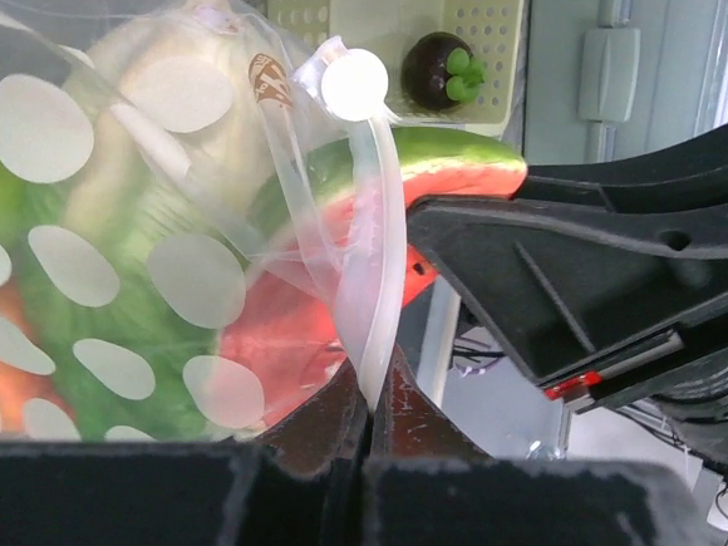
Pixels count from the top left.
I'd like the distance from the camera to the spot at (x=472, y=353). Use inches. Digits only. 27.2
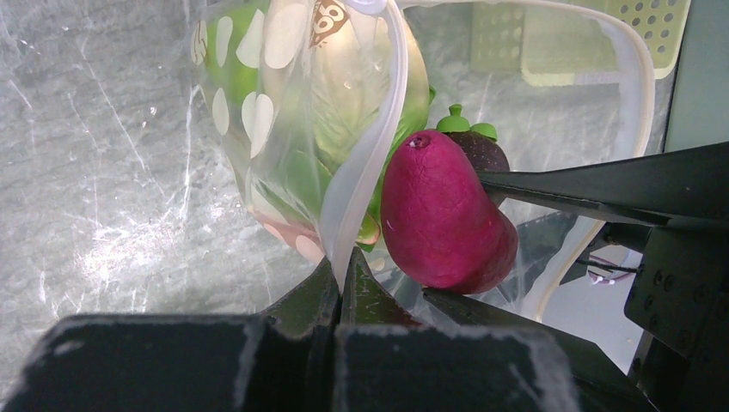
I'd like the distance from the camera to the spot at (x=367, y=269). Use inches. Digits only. 4.5
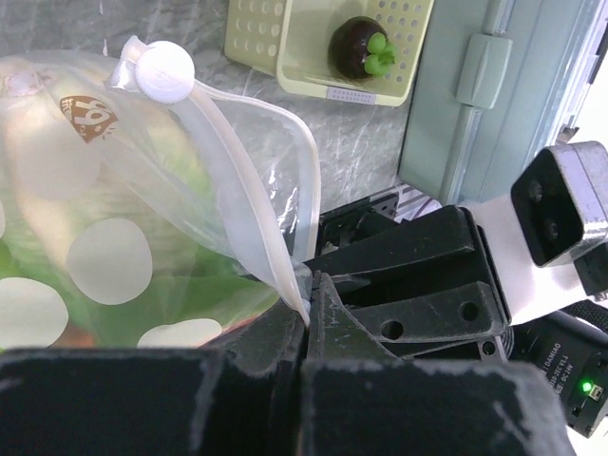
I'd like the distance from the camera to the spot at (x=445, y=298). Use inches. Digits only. 6.6
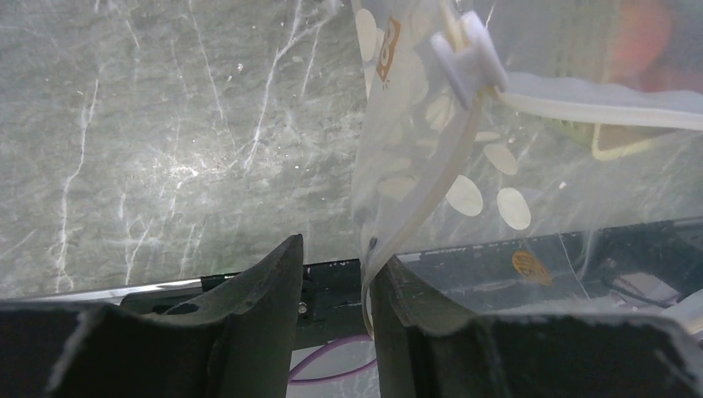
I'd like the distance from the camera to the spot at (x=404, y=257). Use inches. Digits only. 17.0
